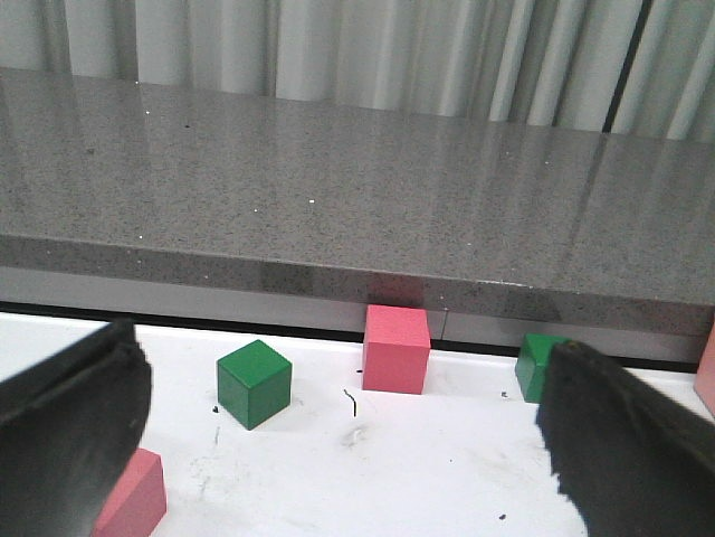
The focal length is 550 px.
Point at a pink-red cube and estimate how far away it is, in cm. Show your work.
Pixel: (396, 346)
Edges: (392, 390), (400, 308)
Size in pixels = √((400 - 392)² + (390 - 308)²) = 82 px
Real size ≈ 8.0 cm
Distance = focal length · real size / size in pixels = 550 · 8.0 / 82 = 53.7 cm
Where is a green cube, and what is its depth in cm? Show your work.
Pixel: (254, 374)
Edges: (221, 403), (287, 360)
Size in pixels = √((287 - 221)² + (403 - 360)²) = 79 px
Real size ≈ 7.1 cm
Distance = focal length · real size / size in pixels = 550 · 7.1 / 79 = 49.4 cm
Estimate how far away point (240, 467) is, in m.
0.445
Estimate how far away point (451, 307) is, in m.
0.568
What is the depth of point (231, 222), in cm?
61.2
